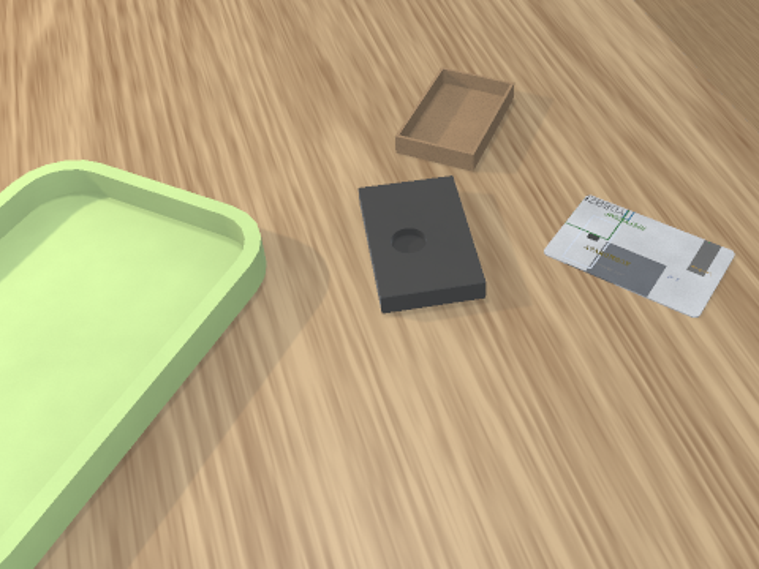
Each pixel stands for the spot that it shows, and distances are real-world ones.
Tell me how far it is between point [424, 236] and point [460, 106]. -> 12 centimeters
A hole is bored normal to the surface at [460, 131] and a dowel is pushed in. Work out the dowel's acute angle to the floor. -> 90°
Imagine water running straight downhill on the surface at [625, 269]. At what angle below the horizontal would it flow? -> 0°
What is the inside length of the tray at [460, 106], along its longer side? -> 7 centimeters
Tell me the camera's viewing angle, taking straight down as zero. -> 43°
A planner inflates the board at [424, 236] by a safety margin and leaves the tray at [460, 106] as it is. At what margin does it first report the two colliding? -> 2 centimeters
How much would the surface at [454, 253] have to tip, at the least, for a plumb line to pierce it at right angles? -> 0°
